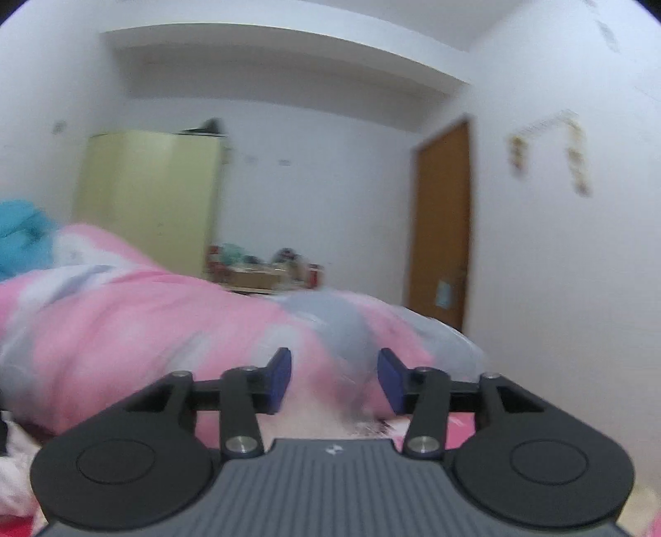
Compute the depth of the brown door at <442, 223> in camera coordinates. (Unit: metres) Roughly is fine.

Relative to the camera, the brown door at <442, 223> sits at a depth of 2.3 meters.

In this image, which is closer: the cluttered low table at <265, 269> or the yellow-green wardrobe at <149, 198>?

The nearer to the camera, of the cluttered low table at <265, 269> and the yellow-green wardrobe at <149, 198>, is the yellow-green wardrobe.

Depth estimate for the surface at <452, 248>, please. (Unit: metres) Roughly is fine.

The estimated depth of the surface at <452, 248> from the camera is 2.1 meters.

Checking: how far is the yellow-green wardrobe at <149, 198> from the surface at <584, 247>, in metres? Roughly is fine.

The 3D distance between the yellow-green wardrobe at <149, 198> and the surface at <584, 247> comes to 2.5 meters.

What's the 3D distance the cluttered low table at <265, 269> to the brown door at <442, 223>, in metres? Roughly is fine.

As the crow flies, the cluttered low table at <265, 269> to the brown door at <442, 223> is 1.4 meters.

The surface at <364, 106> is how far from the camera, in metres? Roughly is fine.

Looking through the camera, the surface at <364, 106> is about 2.6 meters away.

